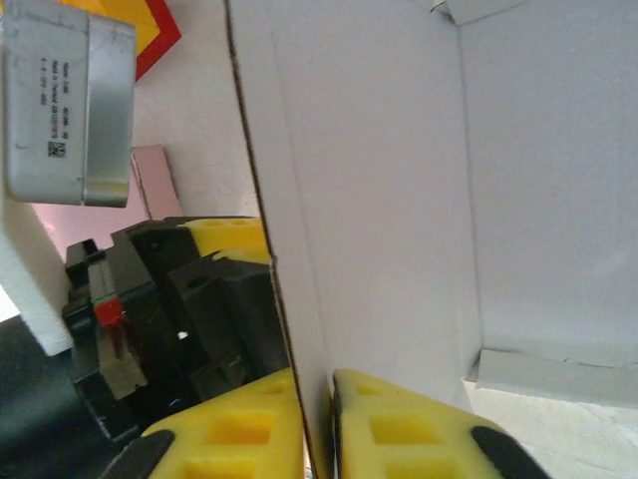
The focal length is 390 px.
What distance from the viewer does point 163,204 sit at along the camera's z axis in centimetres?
29.9

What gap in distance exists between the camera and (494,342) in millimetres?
235

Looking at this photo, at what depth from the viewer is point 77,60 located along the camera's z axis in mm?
91

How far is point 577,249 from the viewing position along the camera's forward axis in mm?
201

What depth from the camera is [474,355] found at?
0.774 ft

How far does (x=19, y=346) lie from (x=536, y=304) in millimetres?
233

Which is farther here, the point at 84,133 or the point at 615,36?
the point at 615,36

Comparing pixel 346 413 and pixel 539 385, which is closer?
pixel 346 413

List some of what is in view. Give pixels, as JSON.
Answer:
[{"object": "thin white panel", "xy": [359, 200]}]

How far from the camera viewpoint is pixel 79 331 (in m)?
0.094

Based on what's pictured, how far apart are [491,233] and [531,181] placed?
34mm

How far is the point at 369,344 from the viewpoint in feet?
0.414

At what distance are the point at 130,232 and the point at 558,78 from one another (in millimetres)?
203

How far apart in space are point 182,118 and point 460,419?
11.13 inches

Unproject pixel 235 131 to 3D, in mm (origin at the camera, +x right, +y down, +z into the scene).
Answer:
(-55, -76, 273)

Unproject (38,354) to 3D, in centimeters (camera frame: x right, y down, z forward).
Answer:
(-6.9, 2.8, 9.7)

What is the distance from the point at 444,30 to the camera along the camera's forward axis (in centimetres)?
18.4

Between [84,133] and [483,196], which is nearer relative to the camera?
[84,133]
